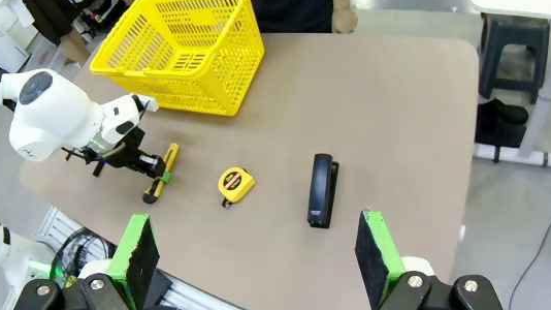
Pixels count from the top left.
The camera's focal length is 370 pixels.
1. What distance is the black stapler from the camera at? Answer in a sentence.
It's about 58.7 centimeters away.
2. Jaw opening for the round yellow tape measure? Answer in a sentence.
I'd estimate 5.9 centimeters.
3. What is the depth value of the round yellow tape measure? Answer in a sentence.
I'd say 67.8 centimeters.
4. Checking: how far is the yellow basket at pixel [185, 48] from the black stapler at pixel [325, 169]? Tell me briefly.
Looks like 57.2 centimeters.
